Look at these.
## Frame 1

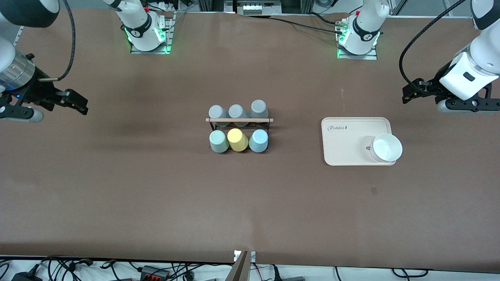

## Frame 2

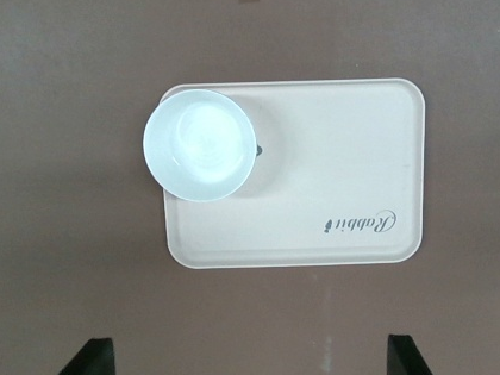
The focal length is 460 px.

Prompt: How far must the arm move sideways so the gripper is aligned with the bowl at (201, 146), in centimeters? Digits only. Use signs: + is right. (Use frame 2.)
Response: -8.2

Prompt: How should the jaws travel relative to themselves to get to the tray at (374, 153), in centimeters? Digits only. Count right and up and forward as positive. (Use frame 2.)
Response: [+11.8, +4.8, +38.5]

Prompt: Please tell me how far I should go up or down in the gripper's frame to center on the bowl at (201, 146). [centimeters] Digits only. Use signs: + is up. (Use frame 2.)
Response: +5.8

